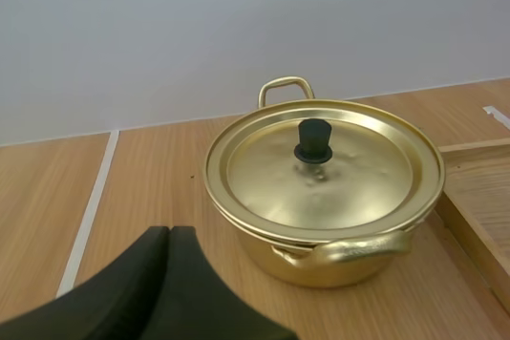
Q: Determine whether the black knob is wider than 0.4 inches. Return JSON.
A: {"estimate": true}
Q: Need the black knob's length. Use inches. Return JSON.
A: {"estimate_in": 1.3}
